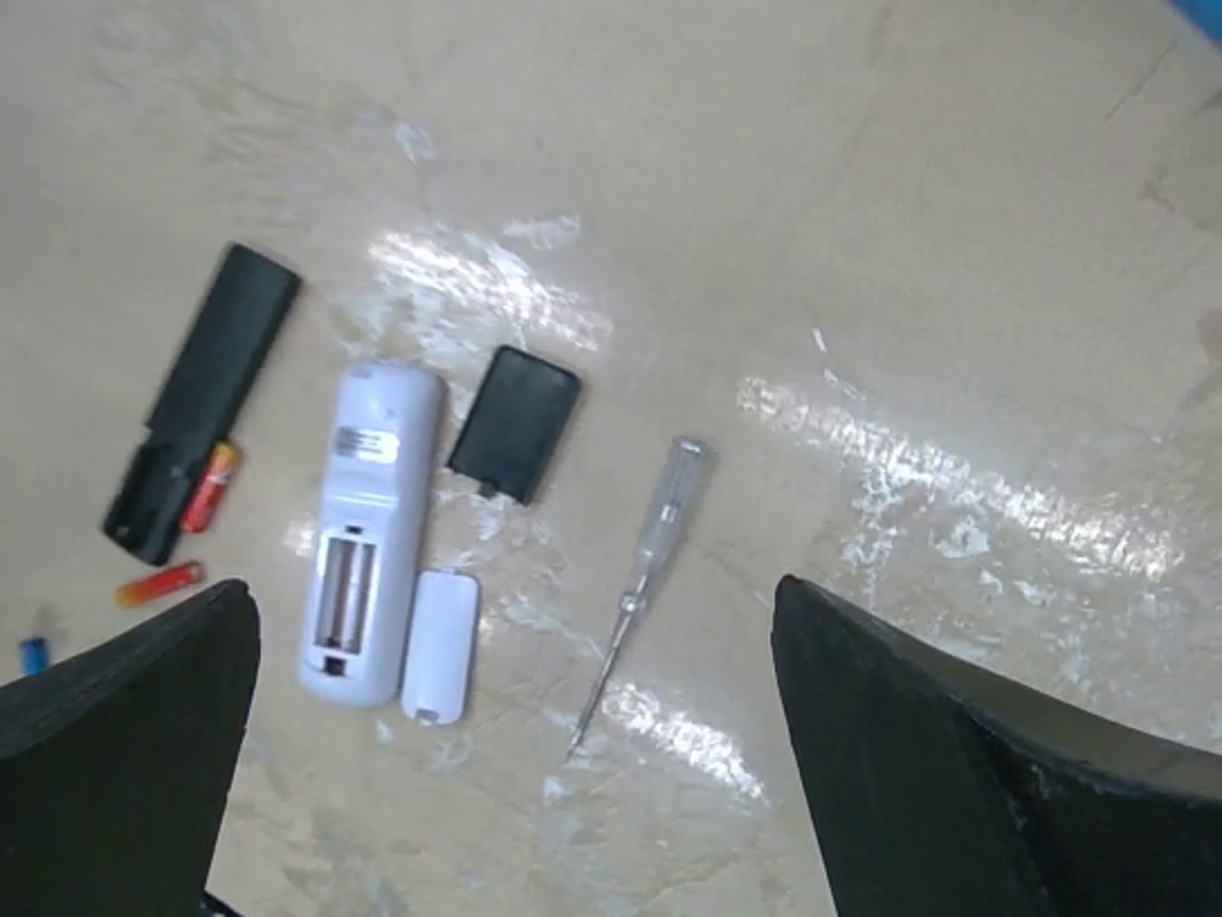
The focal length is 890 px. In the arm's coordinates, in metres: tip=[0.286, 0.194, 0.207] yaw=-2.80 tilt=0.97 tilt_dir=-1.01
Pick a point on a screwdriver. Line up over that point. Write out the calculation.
Screwdriver: at (679, 482)
Where the gripper would land: (673, 566)
Offset right in the picture ~ 0.002 m
Offset up in the picture ~ 0.032 m
Picture right, in the arm's axes = (cos(yaw), sin(yaw)) = (cos(-2.80), sin(-2.80)) = (-0.942, -0.335)
Picture up, in the arm's axes = (-sin(yaw), cos(yaw)) = (0.335, -0.942)
Move = offset right * picture right + offset up * picture up = 0.002 * (-0.942, -0.335) + 0.032 * (0.335, -0.942) = (0.009, -0.031) m
Goal = tip + move = (0.286, 0.194) + (0.009, -0.031) = (0.295, 0.163) m
Distance to move = sqrt(0.009**2 + (-0.031)**2) = 0.032 m
Lined up to begin with (within 0.02 m)? 0.032 >= 0.02, so no
